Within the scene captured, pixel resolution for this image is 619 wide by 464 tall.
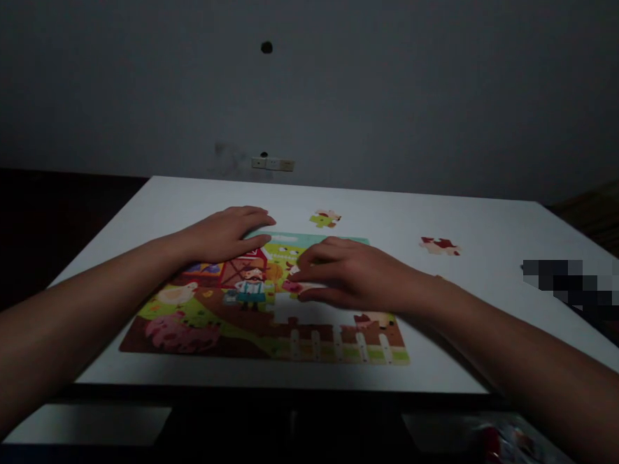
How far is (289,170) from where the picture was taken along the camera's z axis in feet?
4.307

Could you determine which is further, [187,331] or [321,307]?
[321,307]

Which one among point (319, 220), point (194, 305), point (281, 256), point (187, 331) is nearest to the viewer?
point (187, 331)

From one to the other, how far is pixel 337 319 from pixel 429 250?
233mm

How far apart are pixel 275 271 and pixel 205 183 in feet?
0.956

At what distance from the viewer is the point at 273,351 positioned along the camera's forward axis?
22.6 cm

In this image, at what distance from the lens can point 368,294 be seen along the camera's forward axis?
0.238 metres

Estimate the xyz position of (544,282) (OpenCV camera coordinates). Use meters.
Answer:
(0.357, 0.104, 0.387)

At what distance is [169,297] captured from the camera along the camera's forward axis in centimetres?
24.5

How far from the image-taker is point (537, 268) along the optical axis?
394mm

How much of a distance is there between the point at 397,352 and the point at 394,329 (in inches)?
1.20

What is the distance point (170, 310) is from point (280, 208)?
0.918ft

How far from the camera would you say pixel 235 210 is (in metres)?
0.341

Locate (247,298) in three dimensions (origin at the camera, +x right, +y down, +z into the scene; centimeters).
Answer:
(-8.0, 11.2, 26.5)

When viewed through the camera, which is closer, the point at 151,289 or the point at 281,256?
the point at 151,289

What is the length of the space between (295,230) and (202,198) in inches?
7.49

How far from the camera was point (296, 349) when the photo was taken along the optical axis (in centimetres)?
23.2

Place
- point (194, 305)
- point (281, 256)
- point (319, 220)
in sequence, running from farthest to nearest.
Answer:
1. point (319, 220)
2. point (281, 256)
3. point (194, 305)

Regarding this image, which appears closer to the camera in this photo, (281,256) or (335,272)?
(335,272)

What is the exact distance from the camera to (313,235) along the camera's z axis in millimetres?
374

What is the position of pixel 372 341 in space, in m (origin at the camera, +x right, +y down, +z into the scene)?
(0.071, 0.166, 0.257)

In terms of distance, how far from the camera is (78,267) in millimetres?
241

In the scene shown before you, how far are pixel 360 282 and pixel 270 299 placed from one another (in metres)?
0.118
